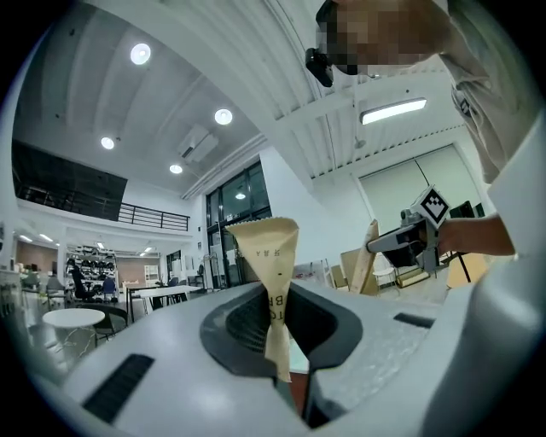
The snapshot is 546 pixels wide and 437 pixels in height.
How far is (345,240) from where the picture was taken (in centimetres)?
271.4

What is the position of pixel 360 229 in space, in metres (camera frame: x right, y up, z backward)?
(1.952, -0.275, -2.595)

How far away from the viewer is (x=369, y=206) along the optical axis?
2542 millimetres

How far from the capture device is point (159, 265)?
24.333 ft

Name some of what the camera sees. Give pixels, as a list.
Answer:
- tan paper scrap (265, 257)

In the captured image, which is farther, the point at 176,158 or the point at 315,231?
the point at 176,158

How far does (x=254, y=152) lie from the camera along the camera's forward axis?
178.47 inches

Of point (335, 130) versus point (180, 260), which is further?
point (180, 260)

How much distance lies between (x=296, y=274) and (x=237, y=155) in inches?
178.41

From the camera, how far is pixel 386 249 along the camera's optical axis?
0.203 meters

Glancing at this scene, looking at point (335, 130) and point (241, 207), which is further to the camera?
point (241, 207)

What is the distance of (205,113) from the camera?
353.5 cm

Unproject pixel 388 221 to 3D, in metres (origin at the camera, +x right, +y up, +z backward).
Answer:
(2.625, -0.102, -2.387)

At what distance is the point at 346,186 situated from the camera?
9.438ft

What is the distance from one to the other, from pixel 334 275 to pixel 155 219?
7117 mm

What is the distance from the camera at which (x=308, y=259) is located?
120.29 inches

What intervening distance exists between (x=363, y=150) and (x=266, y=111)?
241.0 centimetres

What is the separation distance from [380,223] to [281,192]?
268.5 cm
